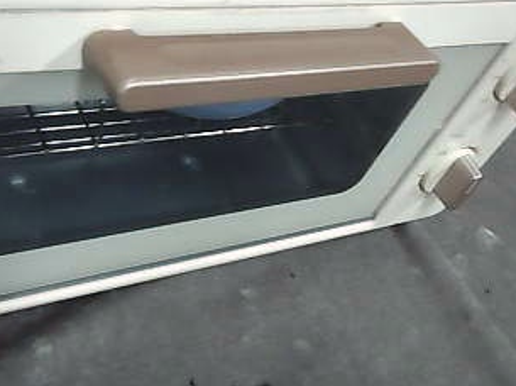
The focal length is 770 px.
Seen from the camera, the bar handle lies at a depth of 24.3 centimeters.
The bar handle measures 2.2 centimeters across.
